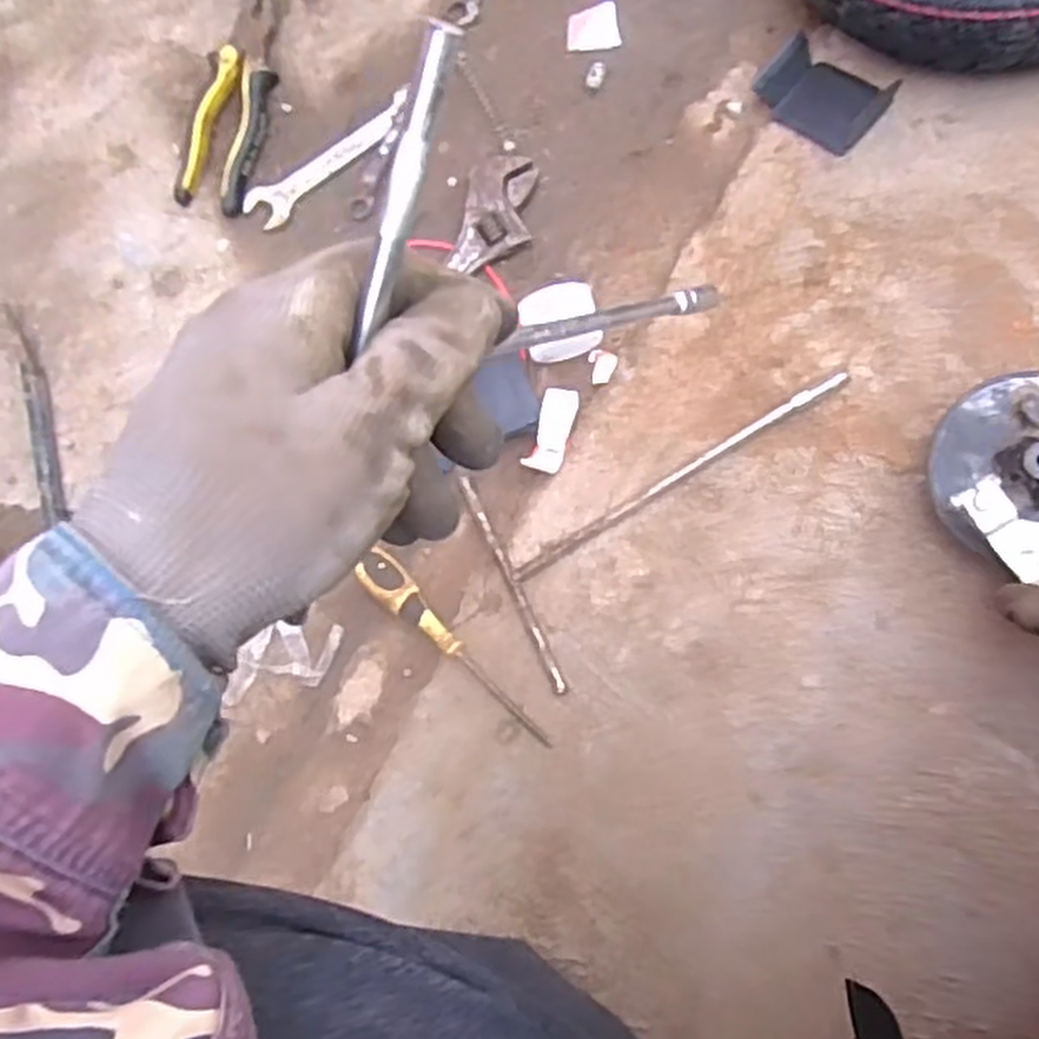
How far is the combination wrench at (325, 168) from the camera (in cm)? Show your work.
Edges: (241, 208), (405, 100)
Real size parallel to the image plane ≈ 16.4 cm
Size in pixels = sqrt((405 - 241)^2 + (208 - 100)^2) = 196 px
Focal length ≈ 900 px
Depth = focal length * real size / size in pixels = 900 * 16.4 / 196 = 75.3 cm
